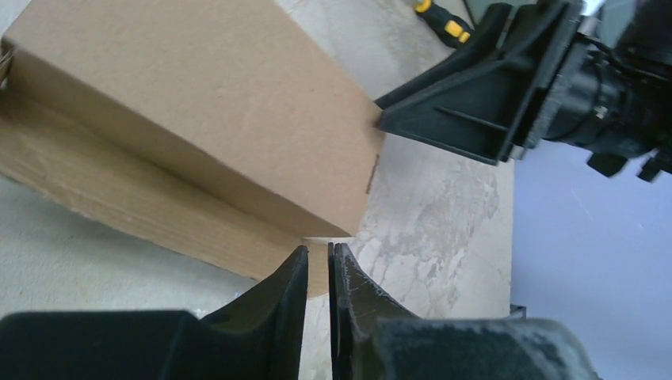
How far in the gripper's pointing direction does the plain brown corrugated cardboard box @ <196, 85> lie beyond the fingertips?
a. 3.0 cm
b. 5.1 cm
b
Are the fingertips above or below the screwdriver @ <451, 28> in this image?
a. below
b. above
a
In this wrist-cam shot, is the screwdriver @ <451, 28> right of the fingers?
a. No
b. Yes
b
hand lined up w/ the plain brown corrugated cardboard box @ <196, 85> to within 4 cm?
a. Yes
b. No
b
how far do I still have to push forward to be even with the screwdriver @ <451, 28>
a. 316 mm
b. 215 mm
a
